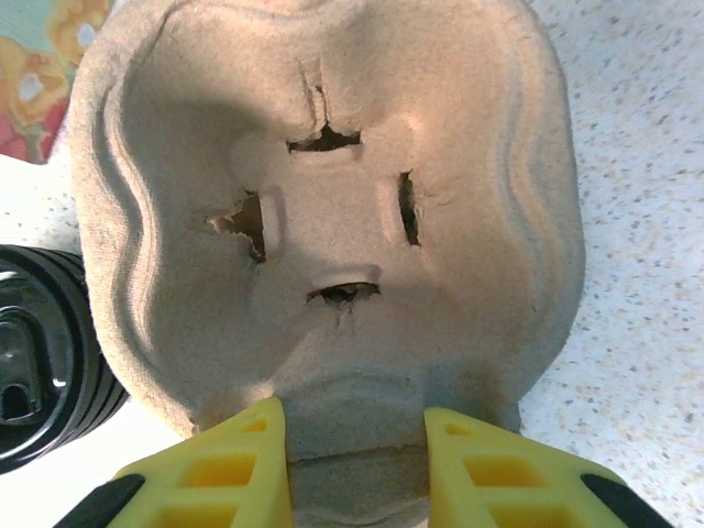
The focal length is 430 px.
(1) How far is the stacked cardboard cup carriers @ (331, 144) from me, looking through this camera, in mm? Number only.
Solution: 123
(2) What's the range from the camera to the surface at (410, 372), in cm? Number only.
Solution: 9.0
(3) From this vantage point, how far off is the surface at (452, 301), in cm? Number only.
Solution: 10.7
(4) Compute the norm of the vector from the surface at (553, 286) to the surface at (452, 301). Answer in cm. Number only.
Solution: 2.5
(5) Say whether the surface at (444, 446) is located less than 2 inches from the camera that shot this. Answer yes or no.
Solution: No
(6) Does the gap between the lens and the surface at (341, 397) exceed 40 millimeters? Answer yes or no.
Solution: Yes
